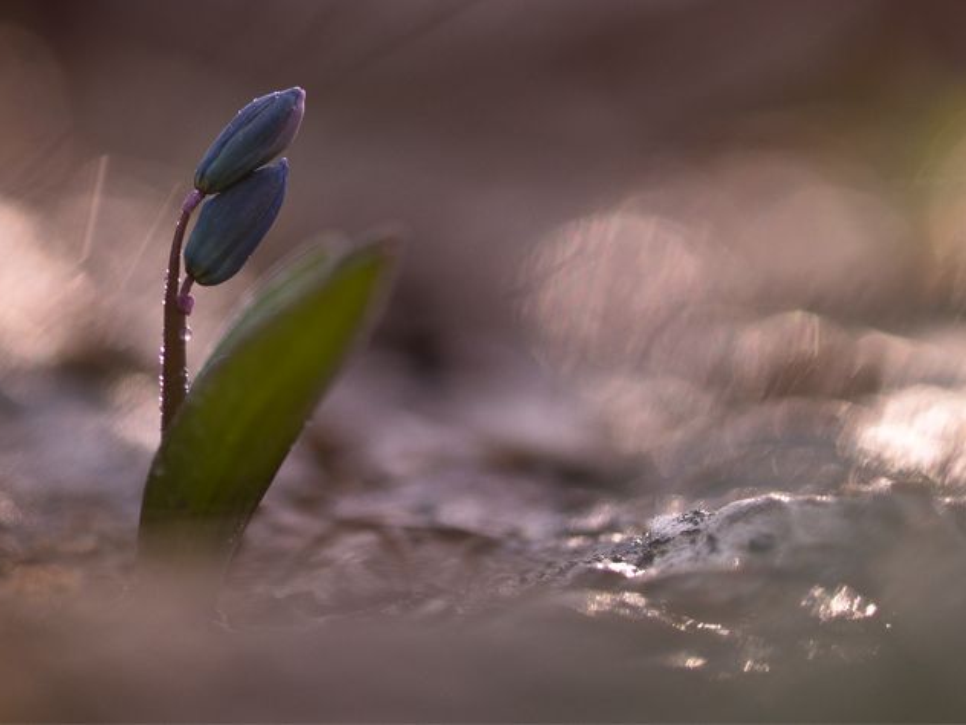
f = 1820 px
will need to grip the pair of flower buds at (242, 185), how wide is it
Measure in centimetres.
The pair of flower buds at (242, 185): about 1.0 centimetres.
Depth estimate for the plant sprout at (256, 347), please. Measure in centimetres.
17.2 centimetres from the camera.
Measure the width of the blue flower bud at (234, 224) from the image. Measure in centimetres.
About 0.7 centimetres, judging by the image.
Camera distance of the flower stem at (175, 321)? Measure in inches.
I'd say 7.4 inches.
